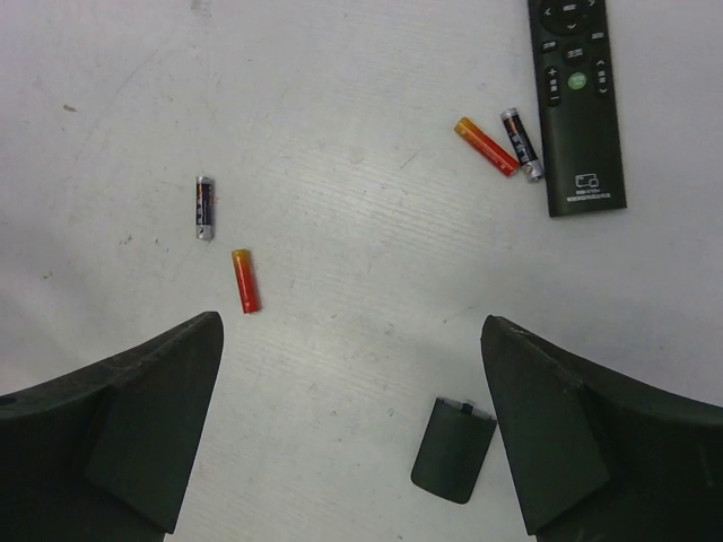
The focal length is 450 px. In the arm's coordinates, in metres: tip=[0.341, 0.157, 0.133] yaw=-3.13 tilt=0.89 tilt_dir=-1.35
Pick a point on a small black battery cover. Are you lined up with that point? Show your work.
Small black battery cover: pixel (458, 435)
Spot straight below the gripper: (406, 298)
Offset right in the image ≈ 0.032 m
Offset up in the image ≈ -0.081 m
Image right, in the arm's axes = (cos(yaw), sin(yaw)) = (cos(-3.13), sin(-3.13)) = (-1.000, -0.012)
Image up, in the arm's axes = (-sin(yaw), cos(yaw)) = (0.012, -1.000)
Move = offset right · image right + offset up · image up = 0.032 · (-1.000, -0.012) + (-0.081) · (0.012, -1.000) = (-0.033, 0.081) m
New position = tip + move = (0.341, 0.157) + (-0.033, 0.081) = (0.308, 0.238) m
Length of the move = √((-0.033)² + 0.081²) = 0.087 m
Lined up (within 0.02 m)? 0.087 ≥ 0.02, so no
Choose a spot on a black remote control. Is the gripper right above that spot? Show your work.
Black remote control: pixel (571, 42)
Spot straight below the gripper: (406, 298)
Offset right in the image ≈ 0.092 m
Offset up in the image ≈ 0.141 m
Image right, in the arm's axes = (cos(yaw), sin(yaw)) = (cos(-3.13), sin(-3.13)) = (-1.000, -0.012)
Image up, in the arm's axes = (-sin(yaw), cos(yaw)) = (0.012, -1.000)
Move = offset right · image right + offset up · image up = 0.092 · (-1.000, -0.012) + 0.141 · (0.012, -1.000) = (-0.090, -0.142) m
New position = tip + move = (0.341, 0.157) + (-0.090, -0.142) = (0.251, 0.015) m
Length of the move = √((-0.090)² + (-0.142)²) = 0.168 m
Lined up (within 0.02 m)? 0.168 ≥ 0.02, so no
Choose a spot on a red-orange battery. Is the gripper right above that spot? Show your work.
Red-orange battery: pixel (501, 158)
Spot straight below the gripper: (406, 298)
Offset right in the image ≈ 0.055 m
Offset up in the image ≈ 0.081 m
Image right, in the arm's axes = (cos(yaw), sin(yaw)) = (cos(-3.13), sin(-3.13)) = (-1.000, -0.012)
Image up, in the arm's axes = (-sin(yaw), cos(yaw)) = (0.012, -1.000)
Move = offset right · image right + offset up · image up = 0.055 · (-1.000, -0.012) + 0.081 · (0.012, -1.000) = (-0.054, -0.082) m
New position = tip + move = (0.341, 0.157) + (-0.054, -0.082) = (0.287, 0.075) m
Length of the move = √((-0.054)² + (-0.082)²) = 0.098 m
Lined up (within 0.02 m)? 0.098 ≥ 0.02, so no
